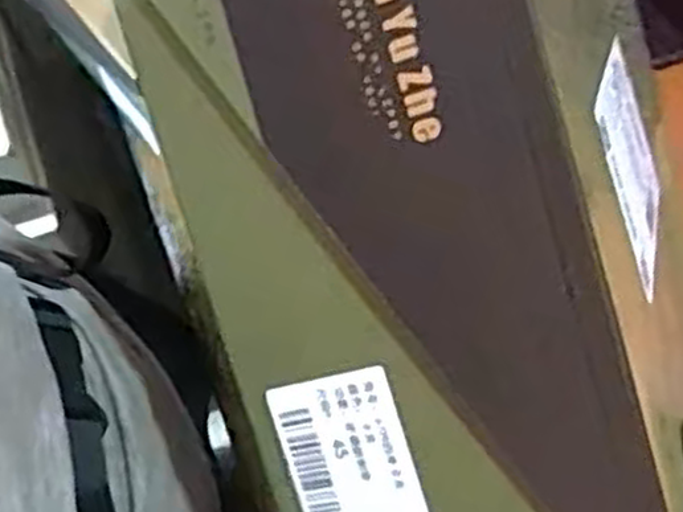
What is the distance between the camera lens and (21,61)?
0.94 metres

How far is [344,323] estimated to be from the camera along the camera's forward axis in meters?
0.31

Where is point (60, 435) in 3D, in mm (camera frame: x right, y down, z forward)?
(-96, 62, 328)

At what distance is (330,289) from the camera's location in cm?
31.2

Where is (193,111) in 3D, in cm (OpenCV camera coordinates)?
(-4.8, -4.6, 31.7)

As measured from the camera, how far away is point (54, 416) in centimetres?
32.8

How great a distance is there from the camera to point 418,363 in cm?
30.4

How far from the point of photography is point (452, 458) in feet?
1.00

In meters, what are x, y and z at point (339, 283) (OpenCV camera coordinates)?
(-0.001, 0.009, 0.311)

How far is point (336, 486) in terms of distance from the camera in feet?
1.06

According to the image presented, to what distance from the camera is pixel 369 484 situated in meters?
0.32

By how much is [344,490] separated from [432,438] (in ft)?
0.12

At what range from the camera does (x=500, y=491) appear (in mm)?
302
